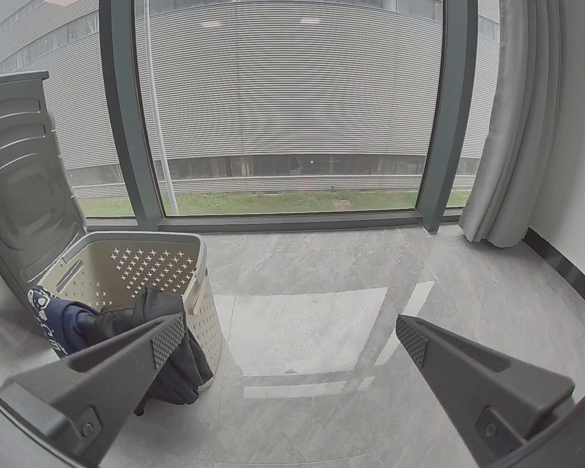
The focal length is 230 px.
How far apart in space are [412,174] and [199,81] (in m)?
1.16

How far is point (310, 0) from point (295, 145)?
2.114 feet

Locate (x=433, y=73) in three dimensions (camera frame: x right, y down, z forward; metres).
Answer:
(0.689, -0.742, 0.837)

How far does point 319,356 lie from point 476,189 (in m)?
1.05

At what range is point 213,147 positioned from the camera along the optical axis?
0.98m

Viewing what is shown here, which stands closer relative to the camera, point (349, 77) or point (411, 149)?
point (349, 77)

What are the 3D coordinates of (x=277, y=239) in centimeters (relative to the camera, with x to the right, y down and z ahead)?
(-7.2, 2.9, 110.8)

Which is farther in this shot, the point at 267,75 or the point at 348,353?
the point at 267,75

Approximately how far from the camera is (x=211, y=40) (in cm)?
71.1

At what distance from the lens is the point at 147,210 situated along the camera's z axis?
3.243 ft

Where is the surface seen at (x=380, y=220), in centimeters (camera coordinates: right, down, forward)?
(46.5, -6.5, 118.5)

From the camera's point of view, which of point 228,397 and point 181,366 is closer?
point 181,366

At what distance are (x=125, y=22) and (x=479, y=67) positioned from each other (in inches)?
64.48

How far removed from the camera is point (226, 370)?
0.59 meters

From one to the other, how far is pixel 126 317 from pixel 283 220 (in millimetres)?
909

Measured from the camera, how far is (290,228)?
1162 millimetres

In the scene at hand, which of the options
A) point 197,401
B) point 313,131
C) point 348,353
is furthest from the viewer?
point 313,131

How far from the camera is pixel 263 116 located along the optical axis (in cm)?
92.3

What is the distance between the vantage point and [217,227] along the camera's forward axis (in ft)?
3.71

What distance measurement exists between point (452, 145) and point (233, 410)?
1.27m

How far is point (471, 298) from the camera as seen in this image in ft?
2.53

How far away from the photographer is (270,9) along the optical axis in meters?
0.66

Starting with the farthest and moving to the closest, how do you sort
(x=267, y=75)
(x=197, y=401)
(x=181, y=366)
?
1. (x=267, y=75)
2. (x=197, y=401)
3. (x=181, y=366)
